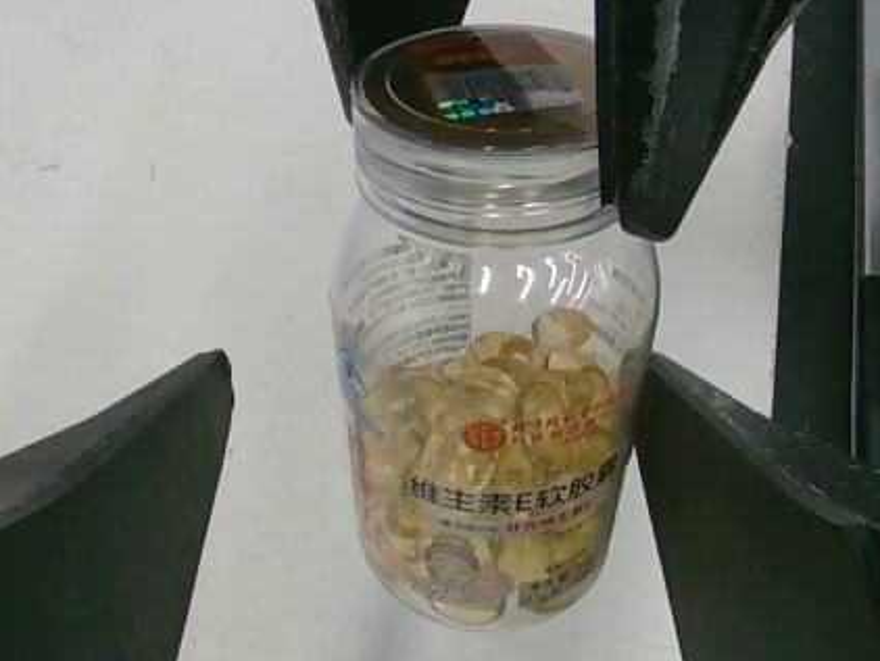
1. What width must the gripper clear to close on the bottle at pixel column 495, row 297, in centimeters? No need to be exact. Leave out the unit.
5
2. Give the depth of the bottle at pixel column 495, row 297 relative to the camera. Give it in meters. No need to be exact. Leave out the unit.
0.11
